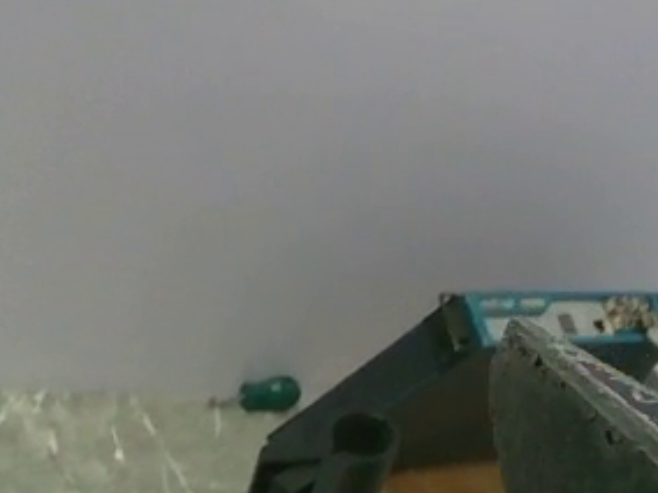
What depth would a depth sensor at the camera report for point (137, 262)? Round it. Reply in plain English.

It's 0.89m away.

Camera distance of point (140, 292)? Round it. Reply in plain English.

Approximately 0.91m.

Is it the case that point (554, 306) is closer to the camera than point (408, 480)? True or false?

true

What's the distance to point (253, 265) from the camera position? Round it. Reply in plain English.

Somewhere near 0.94m.

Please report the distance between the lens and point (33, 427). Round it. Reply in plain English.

Somewhere near 0.87m.

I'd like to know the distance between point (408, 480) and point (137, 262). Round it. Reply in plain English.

0.34m or so.

